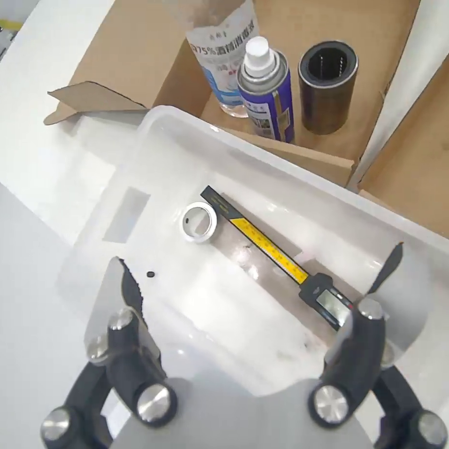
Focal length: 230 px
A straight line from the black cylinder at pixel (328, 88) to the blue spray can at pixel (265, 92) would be 5.7 centimetres long.
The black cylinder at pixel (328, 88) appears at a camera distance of 19.1 centimetres.
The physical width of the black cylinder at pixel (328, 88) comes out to 4.7 centimetres.
